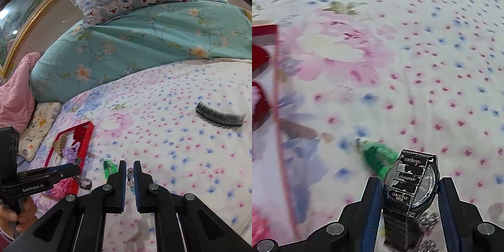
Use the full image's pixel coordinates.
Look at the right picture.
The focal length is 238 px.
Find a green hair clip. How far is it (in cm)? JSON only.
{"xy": [378, 157], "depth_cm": 22.4}
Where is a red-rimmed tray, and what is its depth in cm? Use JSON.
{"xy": [272, 87], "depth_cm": 22.3}
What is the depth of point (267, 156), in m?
0.19
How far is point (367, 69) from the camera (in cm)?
28.3
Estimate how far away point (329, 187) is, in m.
0.20
